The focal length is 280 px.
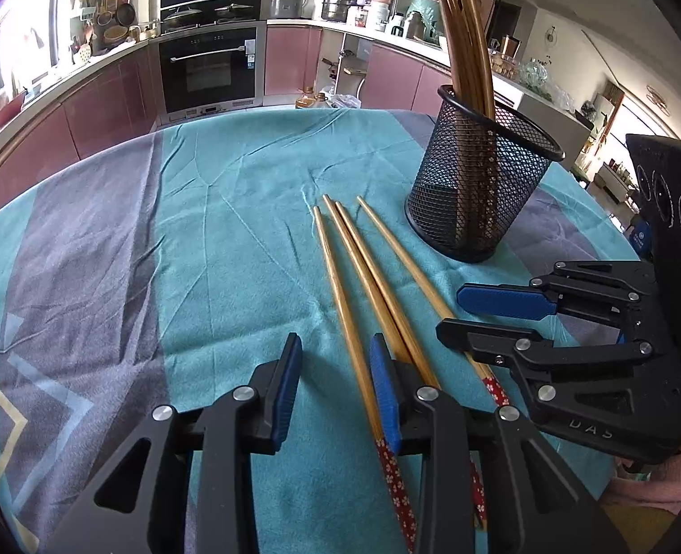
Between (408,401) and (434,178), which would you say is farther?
(434,178)

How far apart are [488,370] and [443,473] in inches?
3.84

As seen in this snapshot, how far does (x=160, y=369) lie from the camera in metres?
0.104

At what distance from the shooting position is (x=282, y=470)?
9.1cm

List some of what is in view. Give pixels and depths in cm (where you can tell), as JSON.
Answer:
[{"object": "mesh holder", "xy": [481, 193]}, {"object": "teal tablecloth", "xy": [226, 252], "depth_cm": 14.9}]

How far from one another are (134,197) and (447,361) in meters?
0.238

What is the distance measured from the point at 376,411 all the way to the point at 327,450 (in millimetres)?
28

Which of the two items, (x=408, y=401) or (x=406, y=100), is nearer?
(x=408, y=401)

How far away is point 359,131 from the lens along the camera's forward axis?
25.4cm

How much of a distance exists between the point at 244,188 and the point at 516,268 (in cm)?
21.1

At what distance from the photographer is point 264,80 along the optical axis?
1.719 meters

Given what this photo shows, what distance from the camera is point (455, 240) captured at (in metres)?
0.166

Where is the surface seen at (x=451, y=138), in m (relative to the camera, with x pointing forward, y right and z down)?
(0.130, 0.062, -0.076)

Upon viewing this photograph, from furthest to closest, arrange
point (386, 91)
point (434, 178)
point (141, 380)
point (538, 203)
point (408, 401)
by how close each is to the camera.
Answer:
1. point (386, 91)
2. point (538, 203)
3. point (434, 178)
4. point (141, 380)
5. point (408, 401)

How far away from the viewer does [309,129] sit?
0.797ft

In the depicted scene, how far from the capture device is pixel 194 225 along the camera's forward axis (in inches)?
6.14

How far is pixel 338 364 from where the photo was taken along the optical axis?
123mm

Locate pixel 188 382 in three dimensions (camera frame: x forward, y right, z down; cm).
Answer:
(10.4, -6.8, 4.8)
